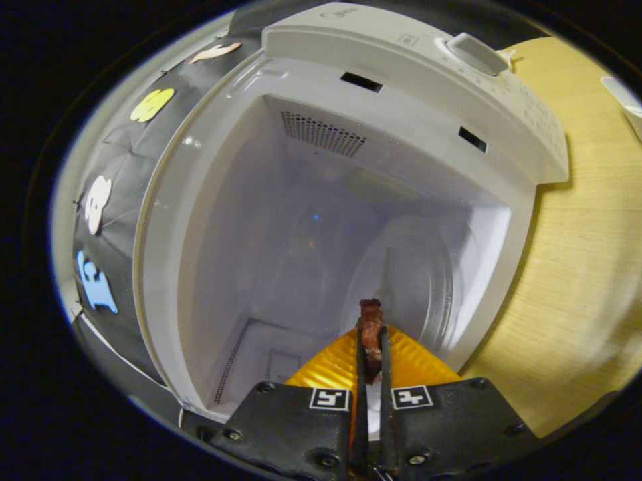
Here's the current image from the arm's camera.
The surface at (338, 91) sits 8.5 cm from the camera.
The estimated depth of the surface at (495, 207) from the camera is 11.4 cm.
Depth comparison of the surface at (297, 325) and the surface at (398, 146): the farther is the surface at (297, 325).
The z-distance from the camera to the surface at (412, 180) is 14.7 cm.
